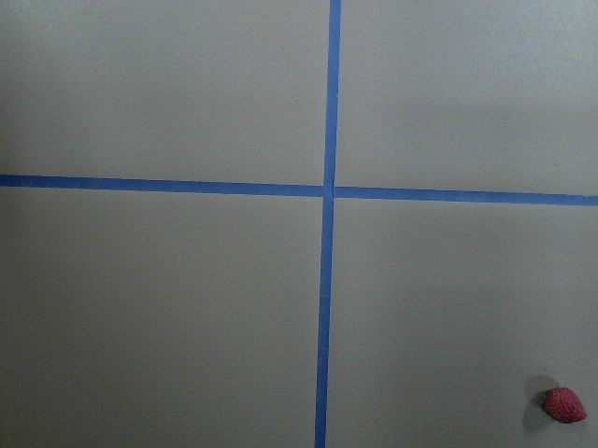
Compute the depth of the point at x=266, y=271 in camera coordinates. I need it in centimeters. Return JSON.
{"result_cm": 38.6}

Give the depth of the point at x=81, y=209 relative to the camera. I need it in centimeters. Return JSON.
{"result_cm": 37.8}

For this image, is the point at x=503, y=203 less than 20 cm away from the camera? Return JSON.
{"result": false}

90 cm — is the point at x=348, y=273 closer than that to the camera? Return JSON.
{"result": true}

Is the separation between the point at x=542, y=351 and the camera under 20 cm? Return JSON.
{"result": false}

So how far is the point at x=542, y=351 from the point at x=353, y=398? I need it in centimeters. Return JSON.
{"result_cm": 17.9}

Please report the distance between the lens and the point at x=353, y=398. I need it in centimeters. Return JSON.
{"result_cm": 39.4}

